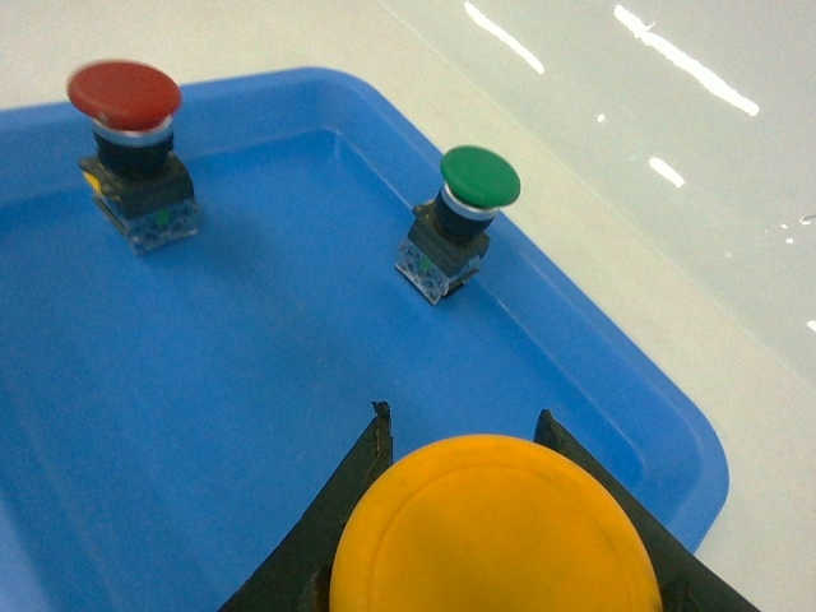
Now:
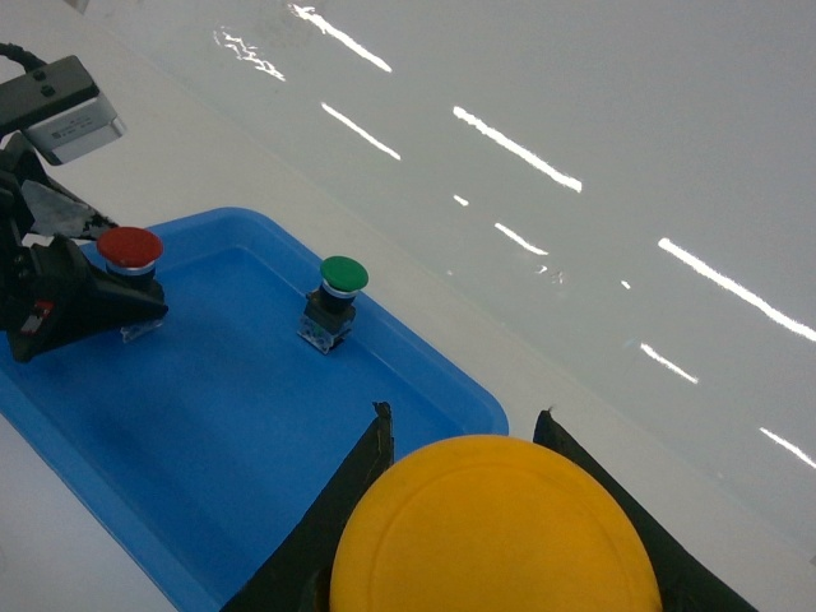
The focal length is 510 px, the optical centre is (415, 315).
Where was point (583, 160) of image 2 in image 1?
out of view
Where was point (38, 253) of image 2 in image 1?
moved
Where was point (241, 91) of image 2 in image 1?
out of view
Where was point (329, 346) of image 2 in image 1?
[441, 293]
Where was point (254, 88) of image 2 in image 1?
out of view
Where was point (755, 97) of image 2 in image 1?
out of view
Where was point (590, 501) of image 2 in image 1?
on the gripper
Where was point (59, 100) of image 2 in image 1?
moved
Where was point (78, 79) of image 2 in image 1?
moved
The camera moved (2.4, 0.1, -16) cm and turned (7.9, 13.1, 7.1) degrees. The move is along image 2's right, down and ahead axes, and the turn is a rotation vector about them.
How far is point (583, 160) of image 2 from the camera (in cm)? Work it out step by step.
Match in image 1: out of view, so can't triangulate
Depth ≈ 52.2 cm
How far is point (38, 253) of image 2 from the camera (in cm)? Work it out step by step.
Match in image 1: it moved, so can't triangulate
Depth ≈ 26.0 cm
